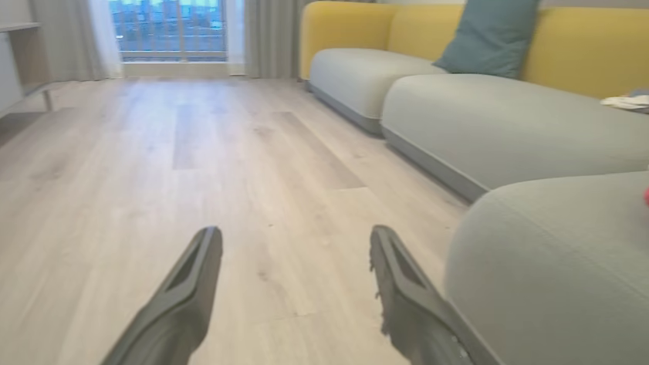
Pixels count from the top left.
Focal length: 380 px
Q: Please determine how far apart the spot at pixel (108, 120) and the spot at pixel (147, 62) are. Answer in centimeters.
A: Approximately 158.2 centimeters.
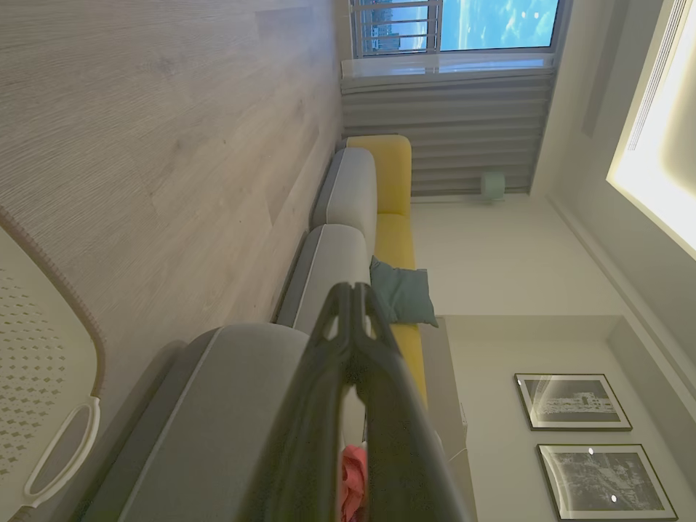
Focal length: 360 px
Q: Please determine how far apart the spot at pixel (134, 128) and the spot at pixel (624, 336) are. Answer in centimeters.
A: Approximately 337.7 centimeters.
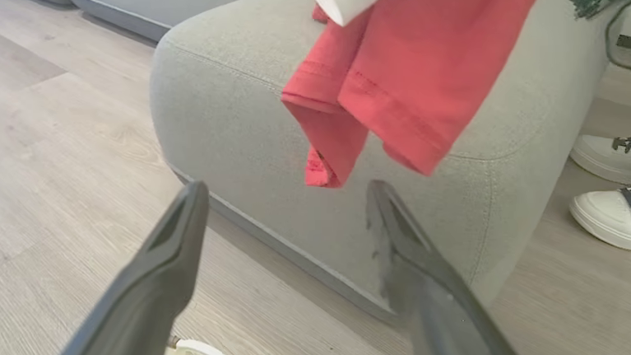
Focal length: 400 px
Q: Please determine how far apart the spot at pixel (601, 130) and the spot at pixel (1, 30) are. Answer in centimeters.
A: Approximately 201.4 centimeters.
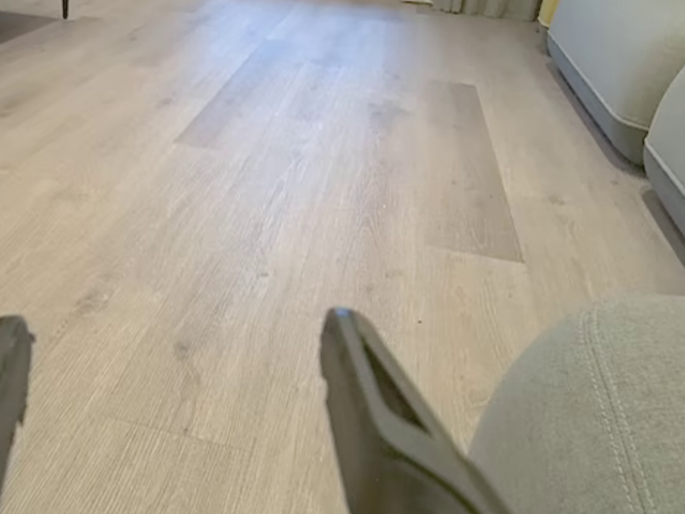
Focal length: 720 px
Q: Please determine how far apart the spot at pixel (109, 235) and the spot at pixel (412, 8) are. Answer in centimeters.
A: Approximately 273.8 centimeters.
